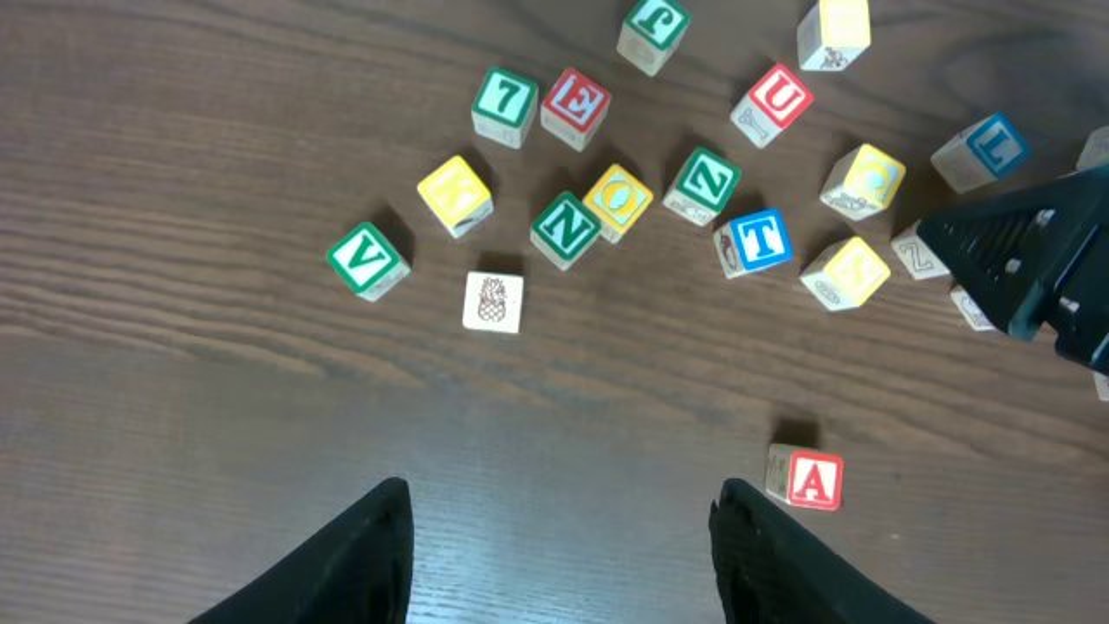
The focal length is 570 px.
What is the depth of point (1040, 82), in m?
0.37
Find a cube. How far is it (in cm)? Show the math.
Location: (775, 101)
Endpoints: (752, 87), (789, 124)
Span in the image = √((789 - 752)² + (124 - 87)²) = 52 px
Physical span ≈ 3.0 cm
Depth = focal length × physical span / span in the image = 570 × 3.0 / 52 = 32.9 cm
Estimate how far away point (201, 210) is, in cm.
33.1
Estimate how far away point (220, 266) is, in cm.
32.8
